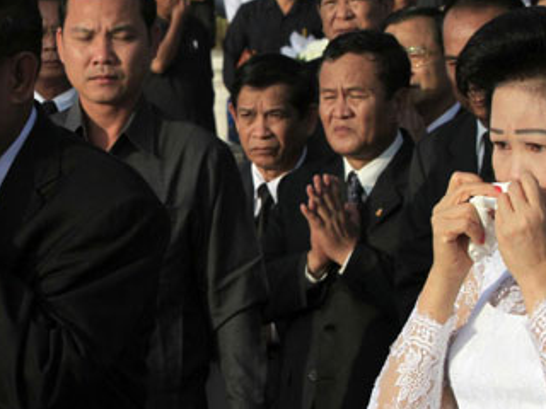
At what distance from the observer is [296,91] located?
18.1 ft

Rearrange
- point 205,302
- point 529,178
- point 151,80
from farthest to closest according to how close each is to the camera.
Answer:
point 151,80 → point 205,302 → point 529,178

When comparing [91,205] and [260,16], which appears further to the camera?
[260,16]

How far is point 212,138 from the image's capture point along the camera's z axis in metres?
4.14

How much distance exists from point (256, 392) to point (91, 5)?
120cm

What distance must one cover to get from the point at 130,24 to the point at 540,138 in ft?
6.42

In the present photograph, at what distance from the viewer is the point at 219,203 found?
4.06 metres

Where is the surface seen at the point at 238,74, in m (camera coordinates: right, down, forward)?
(-0.13, -0.48, 5.64)

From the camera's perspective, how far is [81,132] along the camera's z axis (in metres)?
4.27

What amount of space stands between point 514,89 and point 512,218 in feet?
1.00

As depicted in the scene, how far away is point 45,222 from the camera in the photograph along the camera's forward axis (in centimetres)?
263

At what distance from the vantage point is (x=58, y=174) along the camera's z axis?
2.70 metres

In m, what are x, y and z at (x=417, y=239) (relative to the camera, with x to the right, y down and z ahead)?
(0.43, 0.10, 4.51)

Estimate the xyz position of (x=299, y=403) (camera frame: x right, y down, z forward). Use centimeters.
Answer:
(8, 60, 459)

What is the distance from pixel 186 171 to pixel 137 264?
141 centimetres

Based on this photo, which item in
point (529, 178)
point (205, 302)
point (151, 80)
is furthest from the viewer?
point (151, 80)

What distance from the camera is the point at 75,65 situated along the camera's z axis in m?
4.29

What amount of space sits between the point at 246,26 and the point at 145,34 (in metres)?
5.45

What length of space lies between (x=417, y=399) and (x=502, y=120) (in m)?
0.53

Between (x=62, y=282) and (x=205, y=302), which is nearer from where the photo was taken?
(x=62, y=282)

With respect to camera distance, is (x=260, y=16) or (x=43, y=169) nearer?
(x=43, y=169)

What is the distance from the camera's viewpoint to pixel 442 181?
4.52 metres

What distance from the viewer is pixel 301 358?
4670 millimetres
